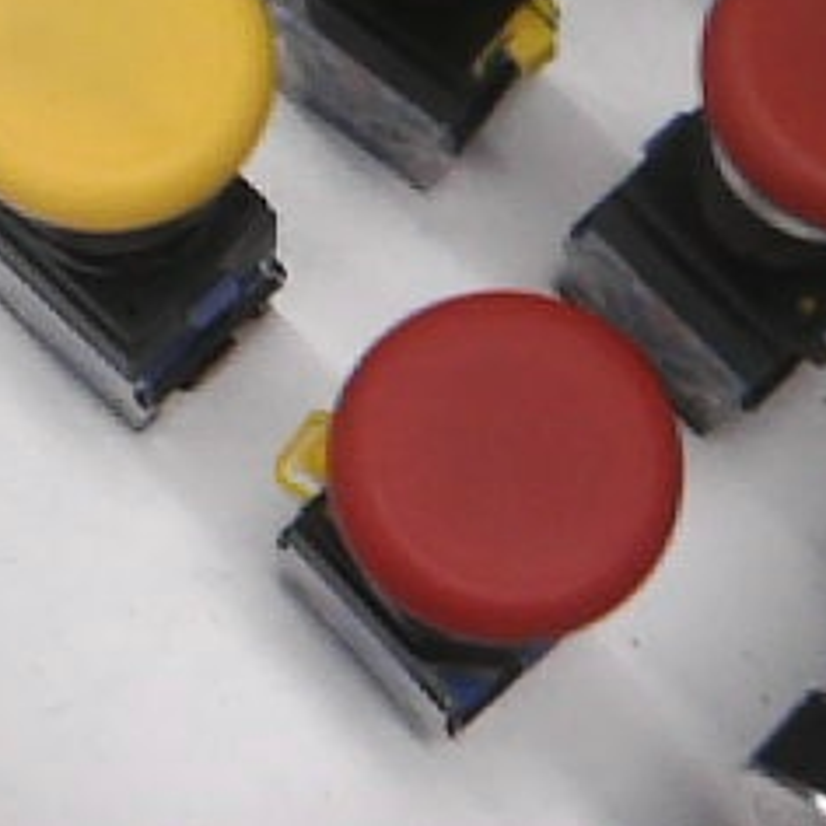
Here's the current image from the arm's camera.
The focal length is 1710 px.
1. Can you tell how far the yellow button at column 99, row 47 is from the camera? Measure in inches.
The yellow button at column 99, row 47 appears at a camera distance of 7.3 inches.
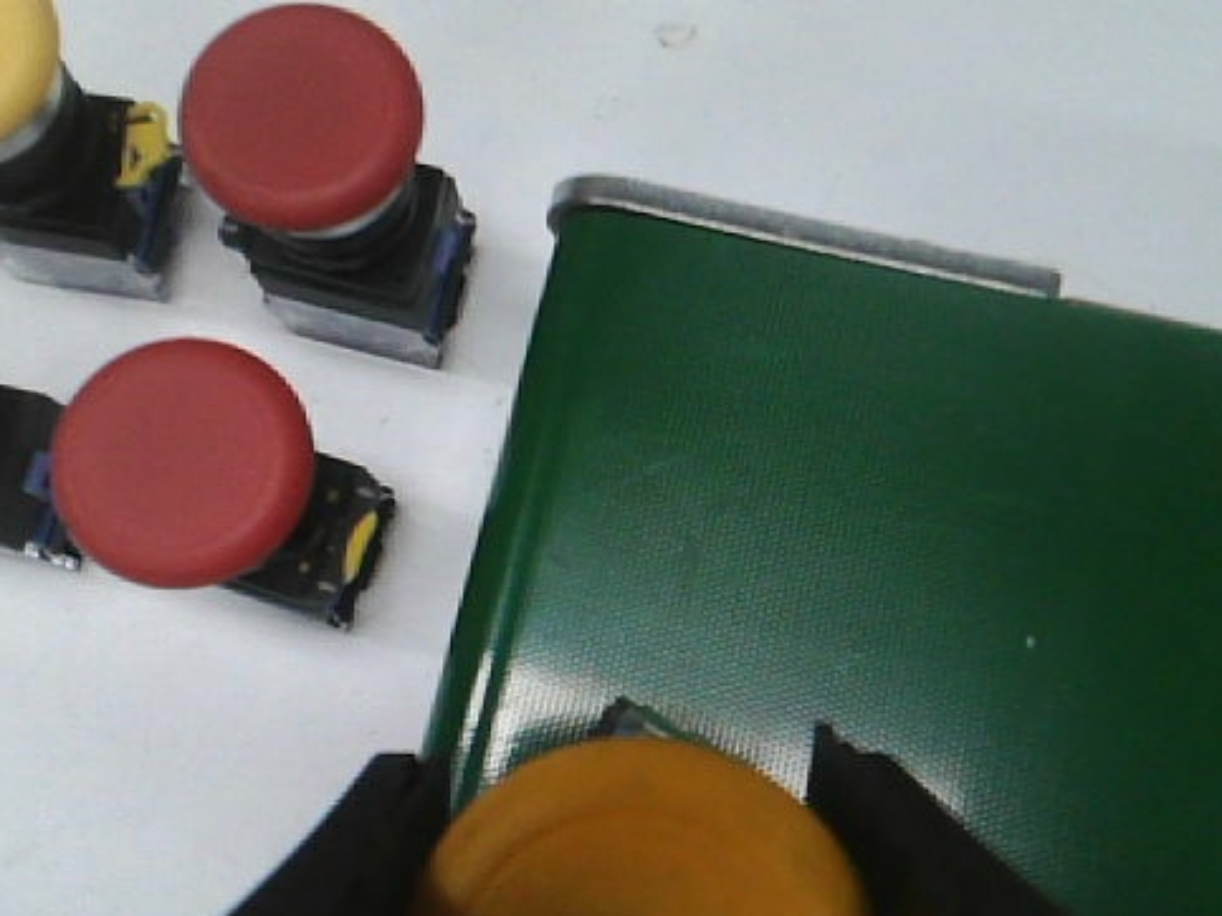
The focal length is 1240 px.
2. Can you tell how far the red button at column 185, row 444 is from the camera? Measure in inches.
The red button at column 185, row 444 appears at a camera distance of 7.2 inches.
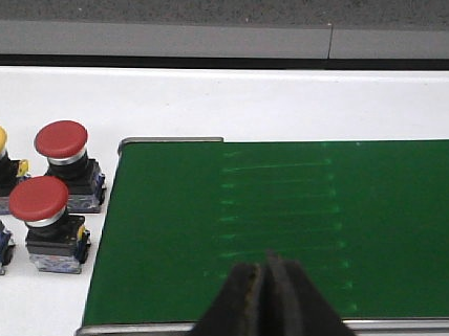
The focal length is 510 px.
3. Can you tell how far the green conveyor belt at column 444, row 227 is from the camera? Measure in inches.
The green conveyor belt at column 444, row 227 appears at a camera distance of 13.4 inches.
